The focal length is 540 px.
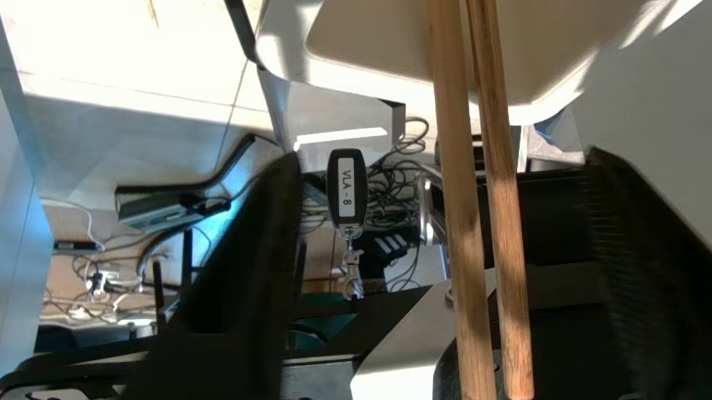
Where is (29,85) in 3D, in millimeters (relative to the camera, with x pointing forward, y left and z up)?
(1004, 586, 206)

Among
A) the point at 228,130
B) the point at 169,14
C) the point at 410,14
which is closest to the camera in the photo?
the point at 410,14

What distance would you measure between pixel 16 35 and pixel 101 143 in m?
0.350

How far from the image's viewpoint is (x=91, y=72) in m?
0.990

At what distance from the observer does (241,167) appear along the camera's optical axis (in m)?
1.357

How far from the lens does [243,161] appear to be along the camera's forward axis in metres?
1.327

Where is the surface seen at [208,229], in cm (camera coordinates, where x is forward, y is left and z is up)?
(157.8, 42.4, -8.6)

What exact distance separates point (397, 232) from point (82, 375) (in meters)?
1.183

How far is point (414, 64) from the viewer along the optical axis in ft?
0.396

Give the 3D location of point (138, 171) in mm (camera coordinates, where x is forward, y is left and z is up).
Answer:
(1331, 524, 69)

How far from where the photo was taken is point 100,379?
34.2 cm

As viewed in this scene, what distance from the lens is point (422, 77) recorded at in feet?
0.397

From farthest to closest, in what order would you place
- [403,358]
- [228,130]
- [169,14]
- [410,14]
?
[228,130]
[169,14]
[403,358]
[410,14]

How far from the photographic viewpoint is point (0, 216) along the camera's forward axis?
97.9cm

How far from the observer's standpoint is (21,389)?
13.56 inches

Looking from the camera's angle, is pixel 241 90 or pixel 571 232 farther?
pixel 241 90

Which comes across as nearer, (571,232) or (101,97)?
(571,232)

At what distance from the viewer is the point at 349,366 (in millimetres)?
321

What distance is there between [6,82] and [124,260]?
3.092 ft

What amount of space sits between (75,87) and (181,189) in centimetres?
44.5

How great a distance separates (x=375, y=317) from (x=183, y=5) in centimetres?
70.3

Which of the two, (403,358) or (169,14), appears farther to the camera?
(169,14)

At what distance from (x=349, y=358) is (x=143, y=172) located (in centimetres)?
115.2
